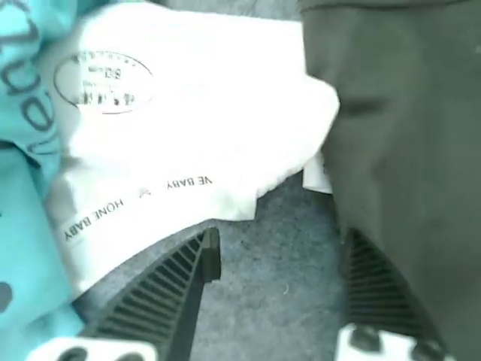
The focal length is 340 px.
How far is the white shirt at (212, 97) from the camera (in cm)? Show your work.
Physical size ≈ 10.2 cm
Endpoints: (62, 164), (304, 57)
Size in pixels = √((304 − 62)² + (164 − 57)²) = 265 px
Depth = focal length × physical size ÷ size in pixels = 340 × 10.2 ÷ 265 = 13.1 cm
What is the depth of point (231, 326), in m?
0.152
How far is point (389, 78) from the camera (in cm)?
13.8
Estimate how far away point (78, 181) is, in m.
0.134
